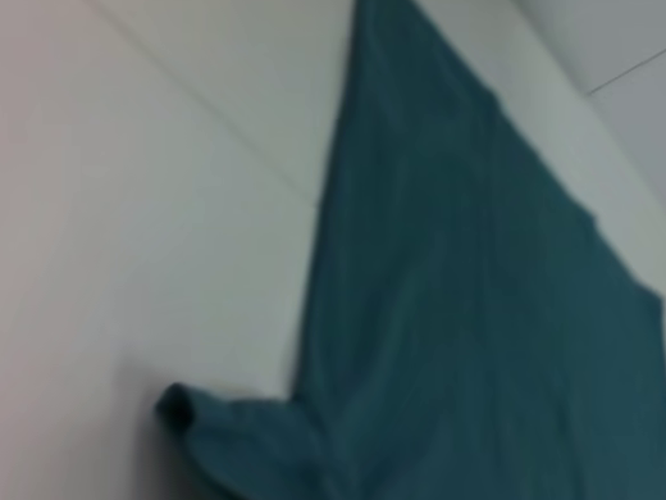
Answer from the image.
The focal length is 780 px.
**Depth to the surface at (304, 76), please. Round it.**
46 cm

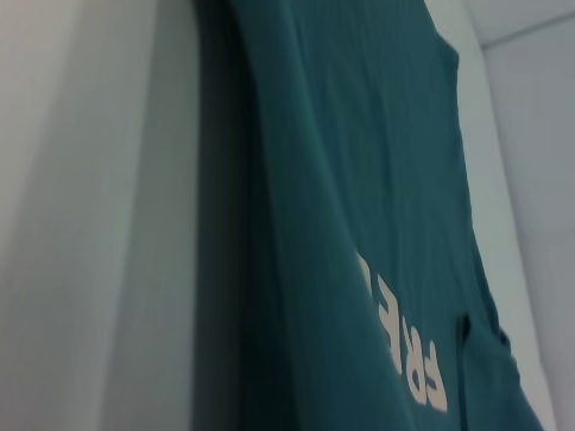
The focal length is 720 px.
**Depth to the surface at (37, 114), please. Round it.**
19 cm

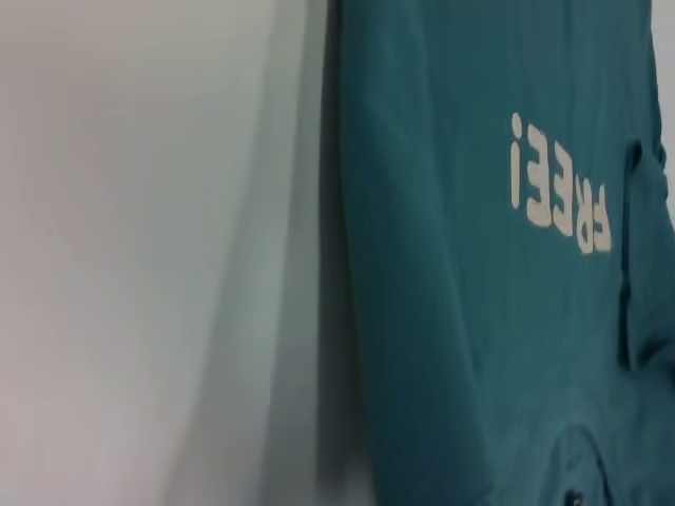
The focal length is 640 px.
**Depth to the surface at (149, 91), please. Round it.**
19 cm

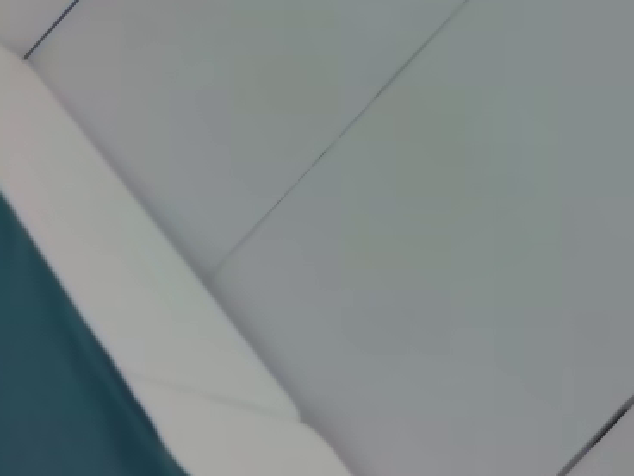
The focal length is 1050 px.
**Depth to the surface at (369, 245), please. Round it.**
102 cm

